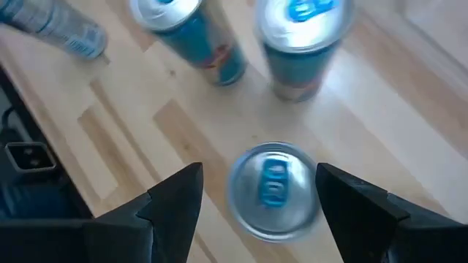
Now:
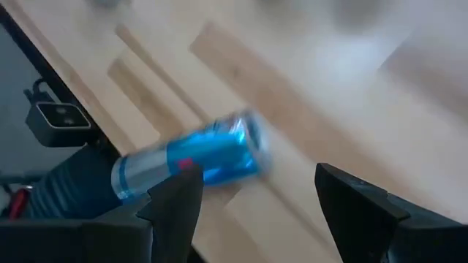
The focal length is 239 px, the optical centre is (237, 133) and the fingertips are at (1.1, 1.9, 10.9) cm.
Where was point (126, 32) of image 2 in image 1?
[100, 87]
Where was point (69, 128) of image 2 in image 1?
[34, 170]
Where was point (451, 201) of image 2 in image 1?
out of view
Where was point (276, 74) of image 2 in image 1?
[217, 155]
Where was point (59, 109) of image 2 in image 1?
[27, 150]
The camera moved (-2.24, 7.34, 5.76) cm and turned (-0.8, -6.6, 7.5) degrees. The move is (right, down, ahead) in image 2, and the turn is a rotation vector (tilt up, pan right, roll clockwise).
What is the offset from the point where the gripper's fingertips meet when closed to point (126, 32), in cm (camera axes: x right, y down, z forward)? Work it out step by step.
In image 1: (100, 87)
Lens distortion: small
Corrected for the turn = (100, 87) rotated by (0.8, 6.6, -7.5) degrees = (129, 102)
Shift in y = 102 - 32 = 70 px
Pixels from centre = 102 - 133 = -31 px
Depth = (focal length * move down - pixels from centre * move ahead) / shift = (239 * 7.34 - (-31) * 5.76) / 70 = (1754.26 - (-178.56)) / 70 = 1932.82 / 70 = 27.6 cm
Right of the camera: about -12.9 cm
Down from the camera: about -11.8 cm
From the fingertips = (right, down, depth) - fingertips = (-12.9, -11.8, 27.6) - (1.1, 1.9, 10.9) = (-14.0, -13.7, 16.7) cm
Would the fingertips close on that exact spot? no
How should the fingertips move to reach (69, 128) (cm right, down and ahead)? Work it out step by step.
In image 1: (34, 170)
Lens distortion: small
Corrected for the turn = (34, 170) rotated by (0.8, 6.6, -7.5) degrees = (83, 186)
Shift in y = 186 - 128 = 58 px
Pixels from centre = 186 - 133 = 53 px
Depth = (focal length * move down - pixels from centre * move ahead) / shift = (239 * 7.34 - 53 * 5.76) / 58 = (1754.26 - 305.28) / 58 = 1448.98 / 58 = 25.0 cm
Right of the camera: about -17.8 cm
Down from the camera: about -0.5 cm
From the fingertips = (right, down, depth) - fingertips = (-17.8, -0.5, 25.0) - (1.1, 1.9, 10.9) = (-18.9, -2.4, 14.1) cm
Would the fingertips close on that exact spot? no
